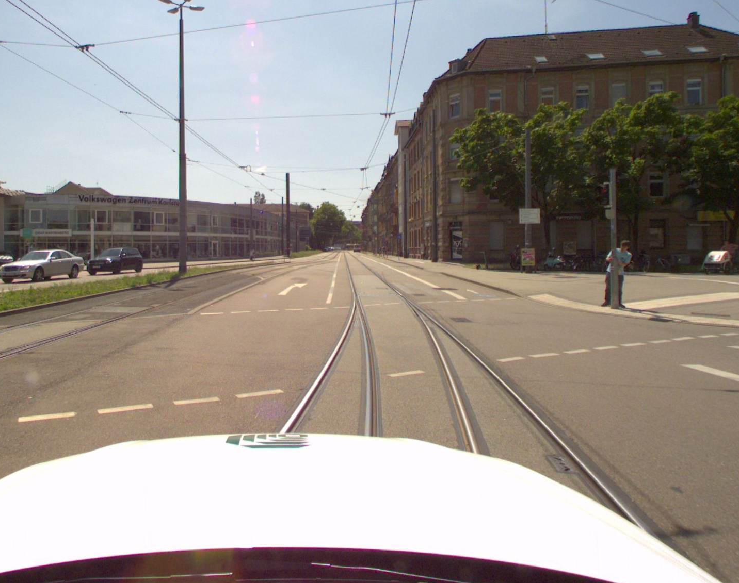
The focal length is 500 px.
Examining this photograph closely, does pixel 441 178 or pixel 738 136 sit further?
pixel 441 178

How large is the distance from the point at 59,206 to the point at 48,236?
3.56 metres

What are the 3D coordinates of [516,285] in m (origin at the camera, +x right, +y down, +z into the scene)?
(5.39, -0.30, 21.17)

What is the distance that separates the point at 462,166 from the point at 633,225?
11.3 m

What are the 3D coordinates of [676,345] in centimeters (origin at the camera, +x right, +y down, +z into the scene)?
(470, 79, 940)

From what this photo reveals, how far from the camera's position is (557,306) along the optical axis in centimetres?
1532

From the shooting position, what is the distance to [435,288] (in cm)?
2039

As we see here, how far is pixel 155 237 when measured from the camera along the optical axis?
53059mm

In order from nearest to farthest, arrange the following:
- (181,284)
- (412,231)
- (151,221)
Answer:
1. (181,284)
2. (151,221)
3. (412,231)

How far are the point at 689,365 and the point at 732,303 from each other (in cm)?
1023

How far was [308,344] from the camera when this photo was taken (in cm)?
810

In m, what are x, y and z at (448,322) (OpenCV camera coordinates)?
(1.49, 0.60, 11.10)

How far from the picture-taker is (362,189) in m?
34.8

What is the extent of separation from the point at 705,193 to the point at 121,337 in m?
37.9

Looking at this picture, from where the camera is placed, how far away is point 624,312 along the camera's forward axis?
553 inches

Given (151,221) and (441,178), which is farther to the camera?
(151,221)

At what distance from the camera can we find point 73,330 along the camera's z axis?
8326 millimetres

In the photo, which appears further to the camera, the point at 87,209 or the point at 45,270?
the point at 87,209

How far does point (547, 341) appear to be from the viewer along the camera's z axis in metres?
9.30

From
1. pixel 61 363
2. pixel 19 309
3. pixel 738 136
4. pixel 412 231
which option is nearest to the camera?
pixel 61 363

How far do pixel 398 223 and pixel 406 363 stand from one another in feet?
240

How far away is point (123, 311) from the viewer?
1133 cm

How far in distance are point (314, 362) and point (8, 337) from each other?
536 cm
